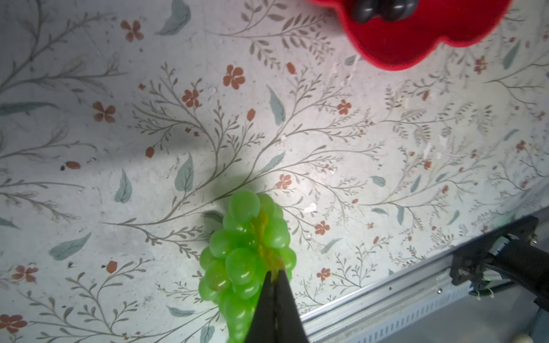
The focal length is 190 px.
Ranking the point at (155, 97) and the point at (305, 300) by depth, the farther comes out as the point at (305, 300).
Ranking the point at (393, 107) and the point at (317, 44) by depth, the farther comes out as the point at (393, 107).
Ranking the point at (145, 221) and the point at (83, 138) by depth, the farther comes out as the point at (145, 221).
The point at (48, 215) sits 14.1 centimeters from the camera.
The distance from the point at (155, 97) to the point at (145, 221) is 9.4 centimeters.
